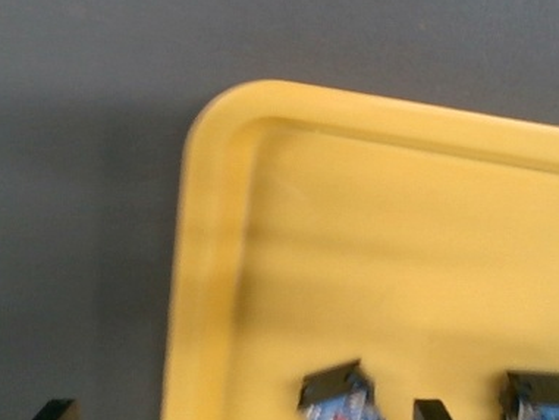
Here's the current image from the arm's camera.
From the viewpoint of this photo, point (506, 334) is 28 centimetres away.
From the viewpoint of this photo, point (461, 279) is 27 centimetres away.
From the viewpoint of this photo, point (78, 382) is 32 centimetres away.
